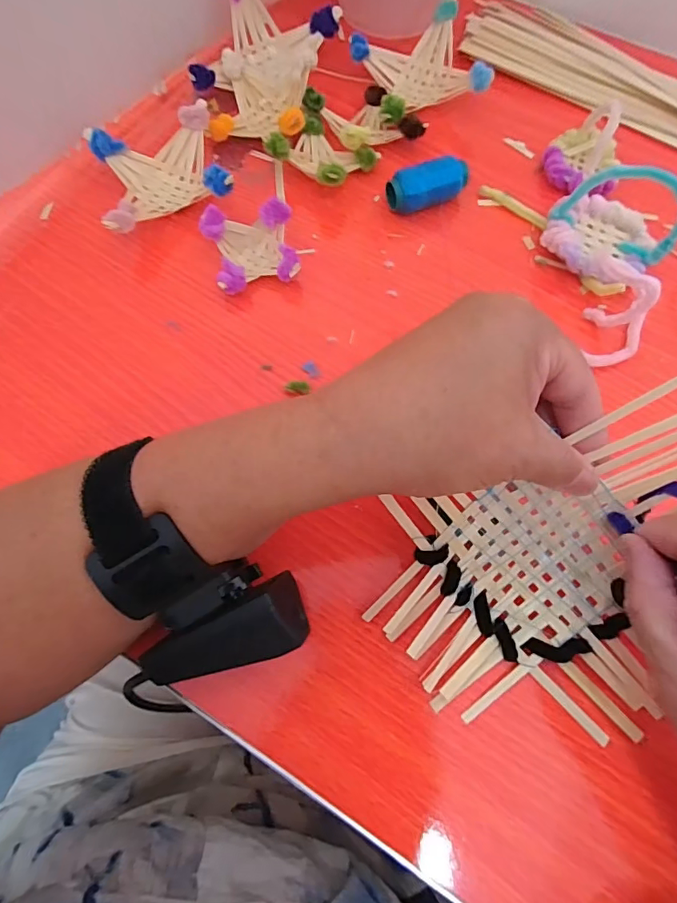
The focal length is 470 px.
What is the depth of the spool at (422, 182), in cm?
32.3
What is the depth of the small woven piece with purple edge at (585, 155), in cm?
32.5
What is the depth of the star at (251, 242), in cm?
30.3
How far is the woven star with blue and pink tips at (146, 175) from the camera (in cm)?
32.2
